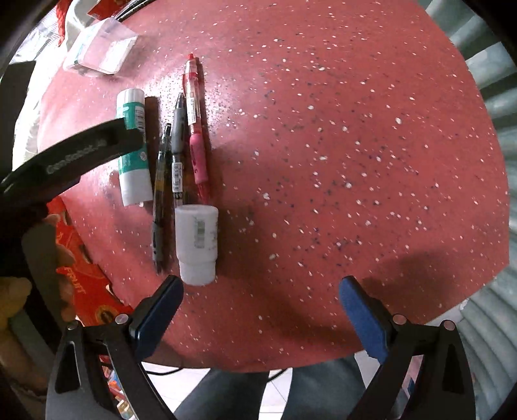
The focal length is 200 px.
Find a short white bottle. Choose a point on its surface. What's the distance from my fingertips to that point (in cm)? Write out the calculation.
Where the fingertips would meet: at (261, 276), depth: about 12.9 cm
Short white bottle: at (196, 244), depth: about 14.7 cm
Forward = object depth - fingertip depth = 14.7 - 12.9 = 1.8 cm
Right of the fingertips: about -5.0 cm
Down from the fingertips: about -1.9 cm
Total distance = sqrt(forward^2 + right^2 + down^2) = sqrt(1.8^2 + (-5.0)^2 + (-1.9)^2) = 5.6 cm
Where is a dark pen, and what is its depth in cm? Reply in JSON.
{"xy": [160, 194], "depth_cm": 17.2}
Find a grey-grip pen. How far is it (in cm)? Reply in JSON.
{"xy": [177, 145], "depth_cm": 15.9}
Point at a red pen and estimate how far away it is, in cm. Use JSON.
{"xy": [195, 129], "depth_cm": 15.6}
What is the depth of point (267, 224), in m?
0.173
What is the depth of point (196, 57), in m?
0.150
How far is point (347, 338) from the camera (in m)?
0.182
